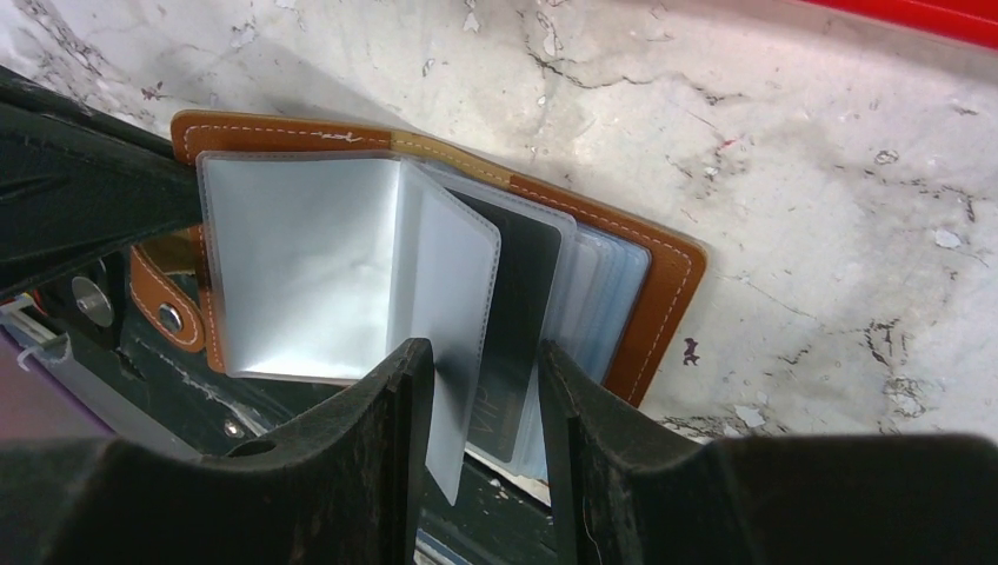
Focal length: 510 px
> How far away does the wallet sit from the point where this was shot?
15.5 centimeters
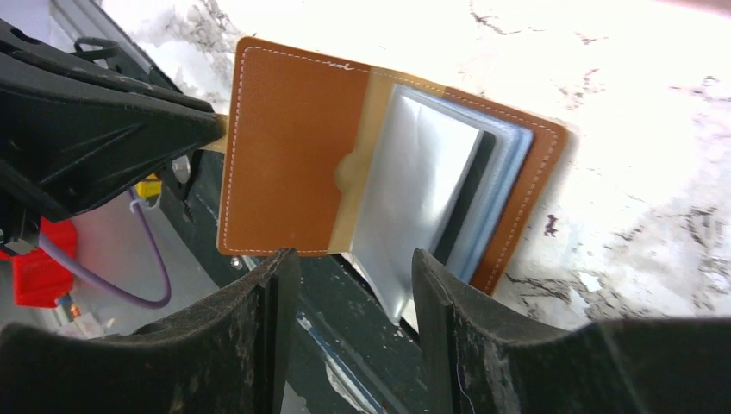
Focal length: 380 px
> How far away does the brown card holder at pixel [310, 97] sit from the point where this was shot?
16.6 centimeters
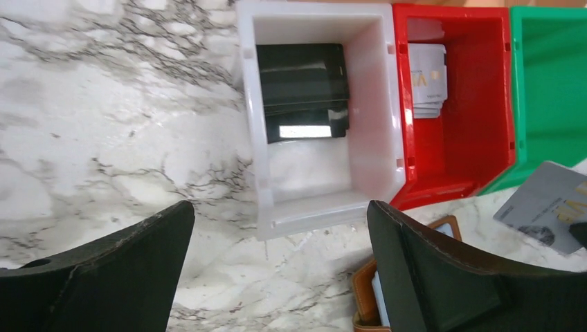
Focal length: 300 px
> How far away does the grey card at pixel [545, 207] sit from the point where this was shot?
20.3 centimeters
